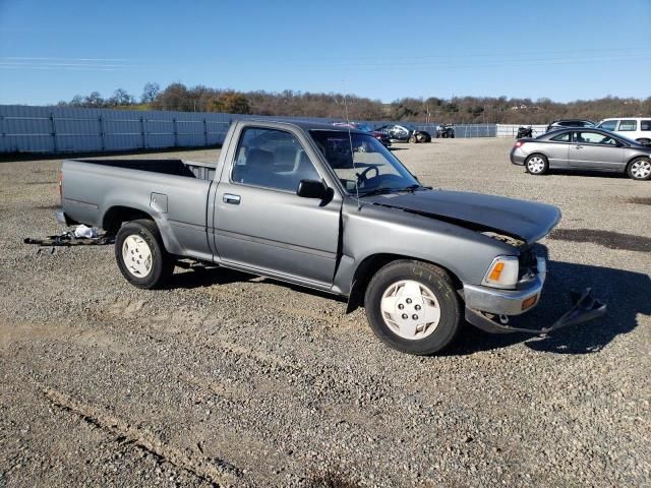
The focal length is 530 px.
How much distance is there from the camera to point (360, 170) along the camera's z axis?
477cm

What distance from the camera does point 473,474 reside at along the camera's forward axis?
9.16 ft

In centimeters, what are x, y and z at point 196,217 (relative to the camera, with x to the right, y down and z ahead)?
(-122, -26, 503)

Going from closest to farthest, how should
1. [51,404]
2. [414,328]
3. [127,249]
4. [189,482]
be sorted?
1. [189,482]
2. [51,404]
3. [414,328]
4. [127,249]

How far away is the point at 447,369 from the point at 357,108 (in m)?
4.17

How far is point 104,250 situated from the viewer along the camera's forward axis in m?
7.22

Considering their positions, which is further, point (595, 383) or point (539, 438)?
point (595, 383)

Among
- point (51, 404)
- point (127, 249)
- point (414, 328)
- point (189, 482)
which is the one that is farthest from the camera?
point (127, 249)

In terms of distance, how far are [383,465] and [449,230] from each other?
1.77 meters

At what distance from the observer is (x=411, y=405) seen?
3451 millimetres

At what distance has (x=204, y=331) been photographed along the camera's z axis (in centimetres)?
455

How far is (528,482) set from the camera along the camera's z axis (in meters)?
2.73

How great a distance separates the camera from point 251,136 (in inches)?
195

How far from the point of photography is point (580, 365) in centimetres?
403

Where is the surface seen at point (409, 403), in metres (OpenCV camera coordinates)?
(0.55, 1.05, 3.48)

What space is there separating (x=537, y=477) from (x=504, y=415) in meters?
0.61

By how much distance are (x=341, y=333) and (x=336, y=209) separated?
42.8 inches

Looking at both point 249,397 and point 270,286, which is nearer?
point 249,397

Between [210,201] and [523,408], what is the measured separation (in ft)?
10.3

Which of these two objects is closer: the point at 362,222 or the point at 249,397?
the point at 249,397

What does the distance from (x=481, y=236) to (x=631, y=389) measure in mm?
1466

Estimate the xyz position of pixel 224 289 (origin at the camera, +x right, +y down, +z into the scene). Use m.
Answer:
(-1.08, 0.48, 5.66)

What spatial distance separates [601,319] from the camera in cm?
491
